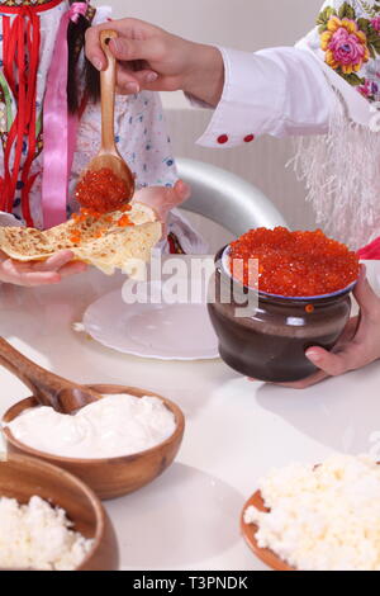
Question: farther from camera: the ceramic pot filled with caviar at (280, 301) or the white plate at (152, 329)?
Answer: the white plate

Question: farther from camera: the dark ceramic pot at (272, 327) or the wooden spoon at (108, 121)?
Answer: the wooden spoon

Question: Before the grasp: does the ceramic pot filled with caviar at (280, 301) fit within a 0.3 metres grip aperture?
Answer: yep

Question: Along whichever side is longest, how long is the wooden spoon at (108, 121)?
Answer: 0.23 metres

